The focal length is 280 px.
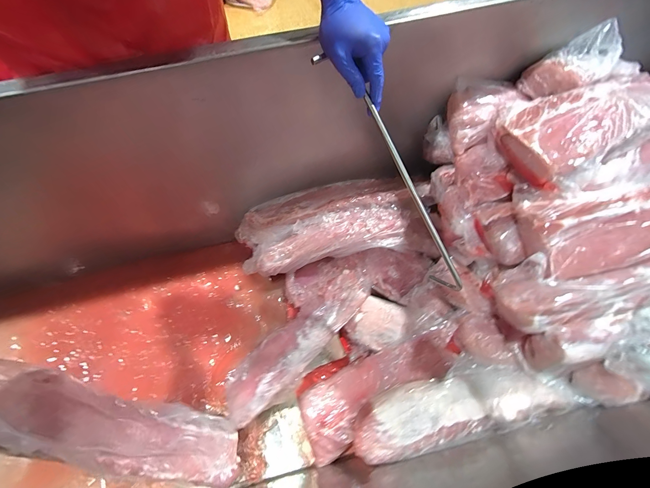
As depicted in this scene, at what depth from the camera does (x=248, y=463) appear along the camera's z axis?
63.1cm

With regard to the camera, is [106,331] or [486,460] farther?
[106,331]

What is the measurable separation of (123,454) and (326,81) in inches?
36.91

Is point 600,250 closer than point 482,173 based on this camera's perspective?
Yes

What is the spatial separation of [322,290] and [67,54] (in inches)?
24.33

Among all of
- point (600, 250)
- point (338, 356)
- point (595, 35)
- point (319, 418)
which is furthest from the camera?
point (338, 356)

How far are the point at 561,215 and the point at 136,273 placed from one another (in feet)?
3.290

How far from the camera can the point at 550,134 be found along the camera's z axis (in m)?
0.459

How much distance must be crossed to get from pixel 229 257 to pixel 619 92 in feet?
2.932

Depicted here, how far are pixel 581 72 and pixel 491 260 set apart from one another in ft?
1.173

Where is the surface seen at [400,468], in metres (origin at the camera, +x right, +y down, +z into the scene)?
(0.133, 0.395, 0.501)

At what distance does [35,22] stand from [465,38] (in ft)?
2.279

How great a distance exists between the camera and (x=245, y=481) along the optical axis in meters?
0.606

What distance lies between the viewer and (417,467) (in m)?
0.497

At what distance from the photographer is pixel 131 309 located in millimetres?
772

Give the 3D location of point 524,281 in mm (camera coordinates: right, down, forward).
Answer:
(328, 62, 470)

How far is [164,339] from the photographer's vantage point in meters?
0.743

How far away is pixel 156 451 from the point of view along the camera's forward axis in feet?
1.731

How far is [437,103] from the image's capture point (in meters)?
0.628

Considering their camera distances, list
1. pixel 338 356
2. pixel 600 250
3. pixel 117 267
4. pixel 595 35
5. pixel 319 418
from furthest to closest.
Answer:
pixel 117 267
pixel 338 356
pixel 319 418
pixel 595 35
pixel 600 250

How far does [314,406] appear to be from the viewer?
2.147 feet

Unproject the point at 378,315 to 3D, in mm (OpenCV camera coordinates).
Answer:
(136, 181, 727)

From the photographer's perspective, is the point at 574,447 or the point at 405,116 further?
the point at 405,116
